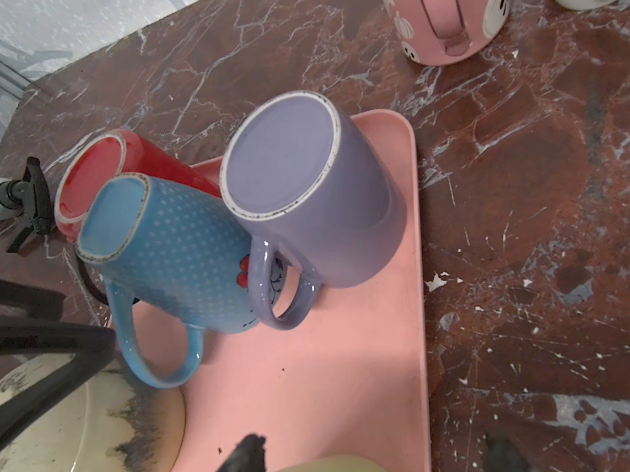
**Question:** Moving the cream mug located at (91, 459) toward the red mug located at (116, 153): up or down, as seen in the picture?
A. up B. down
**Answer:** A

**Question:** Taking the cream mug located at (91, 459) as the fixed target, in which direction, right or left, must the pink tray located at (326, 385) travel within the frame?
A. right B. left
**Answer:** B

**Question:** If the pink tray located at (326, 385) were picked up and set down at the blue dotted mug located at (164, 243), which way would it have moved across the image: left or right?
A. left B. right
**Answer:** A

